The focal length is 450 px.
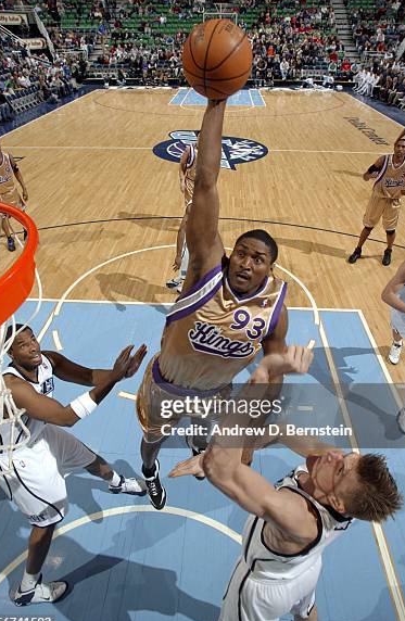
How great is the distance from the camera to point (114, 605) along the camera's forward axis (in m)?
2.98

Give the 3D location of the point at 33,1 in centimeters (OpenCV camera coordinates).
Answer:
(-1046, -1909, 2750)

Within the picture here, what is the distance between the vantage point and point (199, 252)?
2428 mm

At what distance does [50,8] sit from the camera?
27.2 metres

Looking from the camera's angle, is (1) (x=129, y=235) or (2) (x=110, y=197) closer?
(1) (x=129, y=235)

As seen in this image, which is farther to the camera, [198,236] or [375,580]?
[375,580]

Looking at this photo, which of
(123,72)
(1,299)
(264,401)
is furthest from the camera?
(123,72)

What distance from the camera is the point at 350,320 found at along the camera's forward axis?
18.7 feet

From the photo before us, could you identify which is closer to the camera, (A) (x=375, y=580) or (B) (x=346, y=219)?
(A) (x=375, y=580)

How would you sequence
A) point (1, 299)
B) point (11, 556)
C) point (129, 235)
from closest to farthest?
point (1, 299)
point (11, 556)
point (129, 235)

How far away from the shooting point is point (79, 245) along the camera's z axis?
744 centimetres

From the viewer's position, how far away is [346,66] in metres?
24.2

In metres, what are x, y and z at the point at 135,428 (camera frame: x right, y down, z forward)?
(-0.63, 1.10, 4.20)

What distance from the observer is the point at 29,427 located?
2.65 metres

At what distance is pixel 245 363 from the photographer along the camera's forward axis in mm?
2834

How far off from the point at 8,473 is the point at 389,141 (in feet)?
47.4

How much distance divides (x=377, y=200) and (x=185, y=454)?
182 inches

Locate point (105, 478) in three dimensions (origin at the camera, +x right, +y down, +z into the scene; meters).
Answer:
(-0.74, 1.28, 3.45)

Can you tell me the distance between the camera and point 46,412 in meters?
2.45

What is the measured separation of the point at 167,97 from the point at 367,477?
71.8ft

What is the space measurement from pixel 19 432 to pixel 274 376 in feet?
5.21

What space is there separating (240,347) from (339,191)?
830 cm

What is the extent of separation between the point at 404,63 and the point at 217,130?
23.9 m
